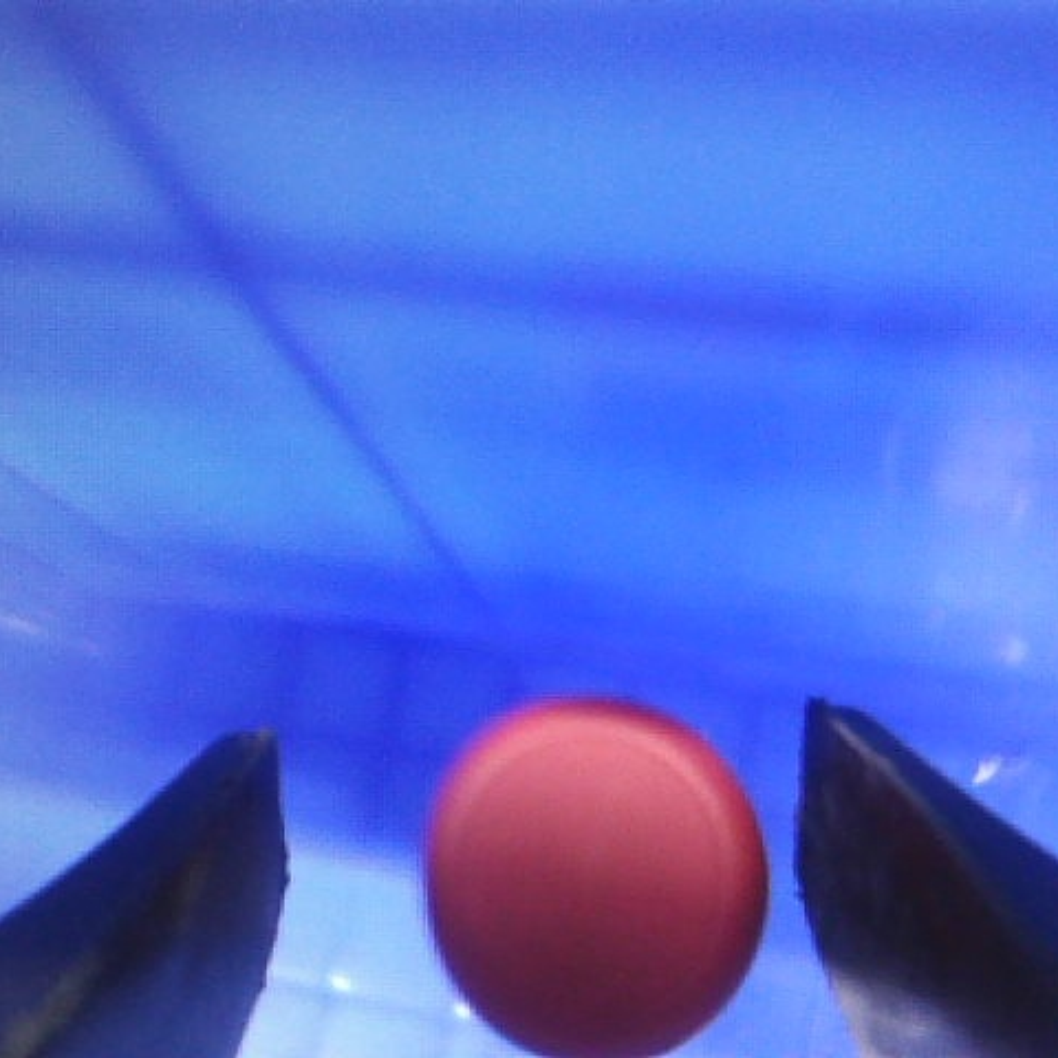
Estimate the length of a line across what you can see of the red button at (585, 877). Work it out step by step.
True size ≈ 3.6 cm
Opposite edges: (426, 877), (768, 877)
Size in pixels = 768 - 426 = 342 px
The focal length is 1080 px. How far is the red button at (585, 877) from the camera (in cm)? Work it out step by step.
Distance = focal length · true size / size in pixels = 1080 · 3.6 / 342 = 11.4 cm
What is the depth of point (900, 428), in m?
0.084
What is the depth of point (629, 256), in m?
0.069
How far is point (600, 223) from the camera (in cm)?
6.7
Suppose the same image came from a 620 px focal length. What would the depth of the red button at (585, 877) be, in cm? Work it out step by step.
Distance = focal length · true size / size in pixels = 620 · 3.6 / 342 = 6.5 cm
